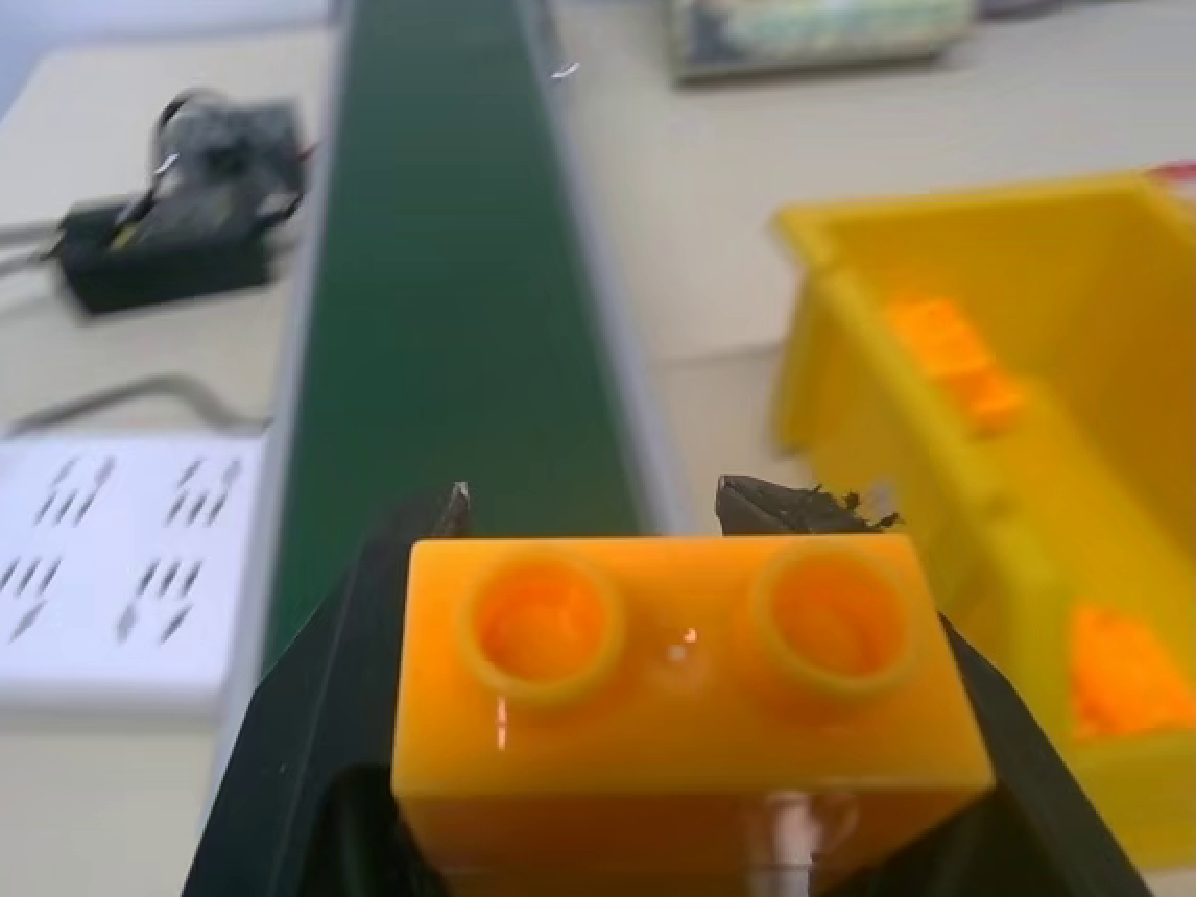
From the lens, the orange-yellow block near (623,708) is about 6cm away.
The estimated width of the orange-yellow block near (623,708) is 3cm.
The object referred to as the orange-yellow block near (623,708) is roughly 4cm long.
